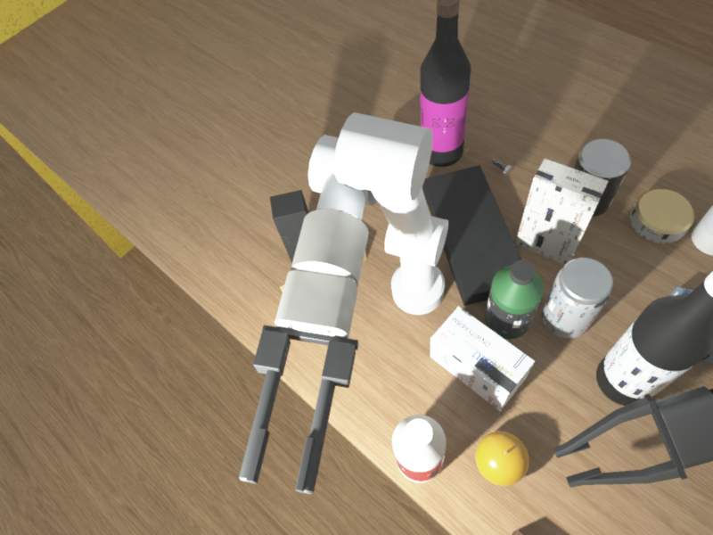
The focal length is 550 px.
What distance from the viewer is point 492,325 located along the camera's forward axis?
0.793 meters

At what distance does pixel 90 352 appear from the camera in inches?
70.24

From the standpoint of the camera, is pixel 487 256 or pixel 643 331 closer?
pixel 643 331

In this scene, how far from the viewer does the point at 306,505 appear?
4.883 feet

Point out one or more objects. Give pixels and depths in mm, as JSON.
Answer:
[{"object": "can", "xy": [661, 216], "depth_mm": 834}, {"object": "box", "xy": [471, 230], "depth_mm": 860}, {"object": "bottle", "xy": [419, 448], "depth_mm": 599}]

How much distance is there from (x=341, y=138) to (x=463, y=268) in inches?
17.10

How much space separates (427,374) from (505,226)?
10.46 inches

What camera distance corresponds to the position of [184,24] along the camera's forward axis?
1245 millimetres

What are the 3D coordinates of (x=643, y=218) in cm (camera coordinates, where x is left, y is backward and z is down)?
(-44.0, -83.6, -7.4)

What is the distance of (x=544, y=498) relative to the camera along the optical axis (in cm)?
69.6

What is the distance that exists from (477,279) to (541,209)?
0.137 metres

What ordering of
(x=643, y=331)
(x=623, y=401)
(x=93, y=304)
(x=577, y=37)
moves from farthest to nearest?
(x=93, y=304) > (x=577, y=37) > (x=623, y=401) > (x=643, y=331)

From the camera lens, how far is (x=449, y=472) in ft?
2.373

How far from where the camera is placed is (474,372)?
71.1 cm

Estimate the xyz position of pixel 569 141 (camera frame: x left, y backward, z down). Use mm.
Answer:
(-376, -966, -223)

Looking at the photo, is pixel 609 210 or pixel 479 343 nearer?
pixel 479 343

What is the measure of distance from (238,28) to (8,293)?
4.453 feet

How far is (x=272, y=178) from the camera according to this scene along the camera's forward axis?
99.8cm
